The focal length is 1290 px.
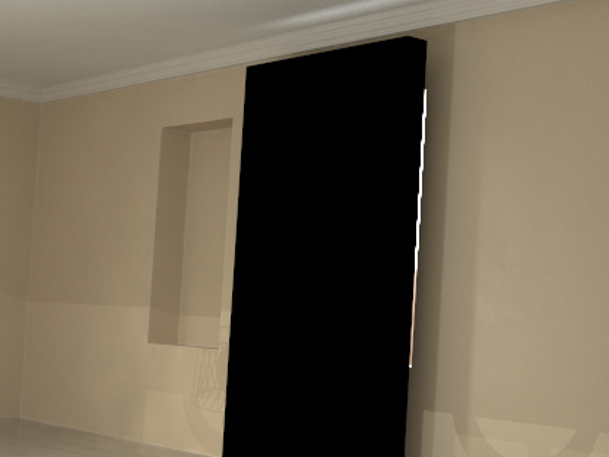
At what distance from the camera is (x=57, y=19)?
277 inches

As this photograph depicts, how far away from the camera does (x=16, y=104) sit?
8967 mm

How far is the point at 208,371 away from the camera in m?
7.41

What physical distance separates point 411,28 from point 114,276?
9.18 feet

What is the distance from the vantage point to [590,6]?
225 inches

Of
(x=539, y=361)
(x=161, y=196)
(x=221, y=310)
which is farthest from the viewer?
(x=161, y=196)

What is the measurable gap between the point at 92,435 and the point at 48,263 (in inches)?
55.7

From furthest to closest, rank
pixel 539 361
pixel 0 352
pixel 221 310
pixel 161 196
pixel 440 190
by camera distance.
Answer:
pixel 0 352 → pixel 161 196 → pixel 221 310 → pixel 440 190 → pixel 539 361

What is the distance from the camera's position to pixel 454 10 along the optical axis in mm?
6223

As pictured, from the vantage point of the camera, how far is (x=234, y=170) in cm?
741

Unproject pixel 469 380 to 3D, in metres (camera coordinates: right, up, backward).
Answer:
(0.74, -0.69, -6.00)

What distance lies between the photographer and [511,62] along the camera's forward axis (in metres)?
6.00

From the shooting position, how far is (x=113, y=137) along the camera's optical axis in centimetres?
838

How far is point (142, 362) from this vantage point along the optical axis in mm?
7895

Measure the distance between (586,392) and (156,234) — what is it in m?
3.23

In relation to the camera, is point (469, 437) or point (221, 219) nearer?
point (469, 437)

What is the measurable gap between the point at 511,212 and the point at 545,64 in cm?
66

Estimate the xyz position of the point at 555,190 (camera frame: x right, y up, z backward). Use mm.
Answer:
(1070, 162, -5754)

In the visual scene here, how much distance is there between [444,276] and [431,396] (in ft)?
1.85

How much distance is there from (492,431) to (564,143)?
130cm

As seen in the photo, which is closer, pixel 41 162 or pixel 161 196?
pixel 161 196

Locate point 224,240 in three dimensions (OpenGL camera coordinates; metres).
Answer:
(-0.48, -0.07, -7.79)

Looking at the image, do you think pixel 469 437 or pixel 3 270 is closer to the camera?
pixel 469 437
